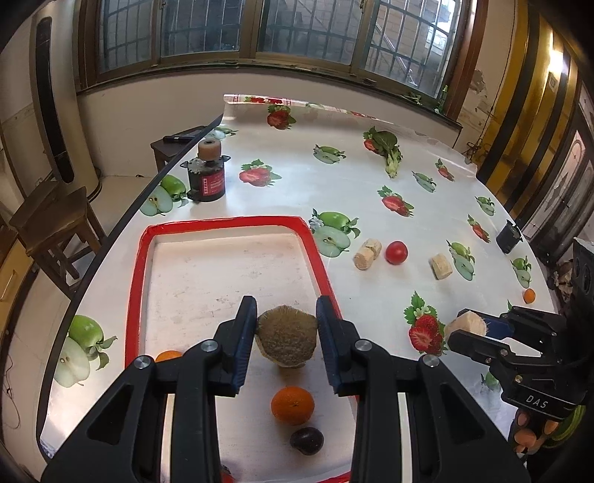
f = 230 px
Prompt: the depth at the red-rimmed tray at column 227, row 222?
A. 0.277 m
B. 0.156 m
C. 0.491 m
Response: A.

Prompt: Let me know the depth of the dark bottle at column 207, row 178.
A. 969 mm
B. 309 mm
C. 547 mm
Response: B.

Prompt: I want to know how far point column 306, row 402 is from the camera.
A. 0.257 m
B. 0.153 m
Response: B.

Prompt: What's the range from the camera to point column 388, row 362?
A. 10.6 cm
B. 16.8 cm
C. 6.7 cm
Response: C.

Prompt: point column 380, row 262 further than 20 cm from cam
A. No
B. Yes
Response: B.

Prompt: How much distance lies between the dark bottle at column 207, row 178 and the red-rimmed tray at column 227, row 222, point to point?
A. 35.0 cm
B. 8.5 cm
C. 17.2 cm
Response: B.

